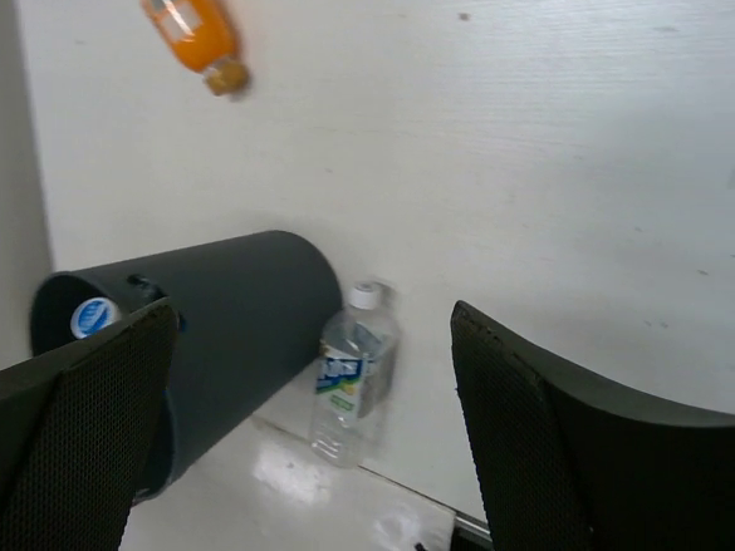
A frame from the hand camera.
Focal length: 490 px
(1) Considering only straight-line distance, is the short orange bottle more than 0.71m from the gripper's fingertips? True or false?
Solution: False
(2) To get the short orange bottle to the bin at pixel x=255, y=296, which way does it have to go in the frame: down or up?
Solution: down
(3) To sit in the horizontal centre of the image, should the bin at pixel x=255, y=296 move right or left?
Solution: right
